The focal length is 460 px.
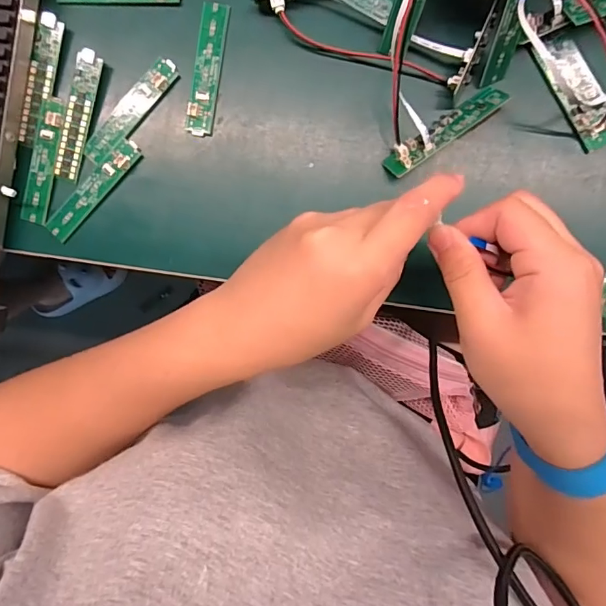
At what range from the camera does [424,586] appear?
21.7 centimetres

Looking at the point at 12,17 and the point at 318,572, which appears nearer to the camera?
the point at 318,572

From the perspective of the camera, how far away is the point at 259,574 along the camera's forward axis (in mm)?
191

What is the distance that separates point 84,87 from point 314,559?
310 mm

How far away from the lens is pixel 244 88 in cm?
29.9

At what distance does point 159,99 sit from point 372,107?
0.143m

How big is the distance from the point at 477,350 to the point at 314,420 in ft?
0.450

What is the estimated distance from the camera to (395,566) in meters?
0.223

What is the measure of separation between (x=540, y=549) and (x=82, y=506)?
24.2 centimetres

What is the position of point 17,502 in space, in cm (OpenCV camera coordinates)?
(-14.7, 10.2, 23.0)

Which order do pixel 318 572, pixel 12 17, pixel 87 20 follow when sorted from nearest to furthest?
pixel 318 572
pixel 12 17
pixel 87 20

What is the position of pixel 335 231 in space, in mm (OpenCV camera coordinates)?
(13, -31, 194)

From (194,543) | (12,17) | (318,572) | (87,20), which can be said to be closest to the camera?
(194,543)

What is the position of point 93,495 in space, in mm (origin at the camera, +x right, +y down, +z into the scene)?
(-100, 91, 213)

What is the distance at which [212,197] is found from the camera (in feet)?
1.021

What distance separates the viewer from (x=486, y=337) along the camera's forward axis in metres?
0.201

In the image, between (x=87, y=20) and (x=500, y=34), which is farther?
(x=87, y=20)

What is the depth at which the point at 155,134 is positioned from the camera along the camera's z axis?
0.304 metres

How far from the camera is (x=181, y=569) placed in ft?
0.576

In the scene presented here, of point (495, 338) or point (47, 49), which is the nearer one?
point (495, 338)

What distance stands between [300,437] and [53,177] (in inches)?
9.51

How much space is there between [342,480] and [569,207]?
22.9 centimetres

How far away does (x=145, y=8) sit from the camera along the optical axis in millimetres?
295
